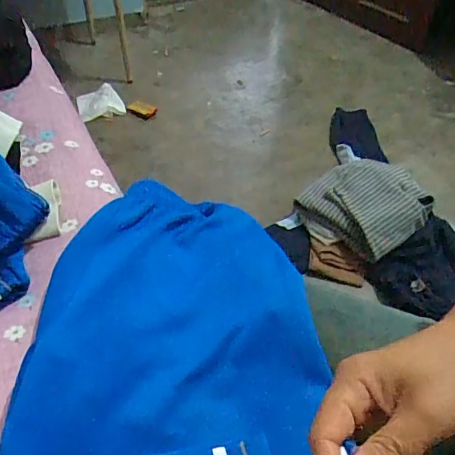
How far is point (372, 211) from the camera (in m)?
1.21
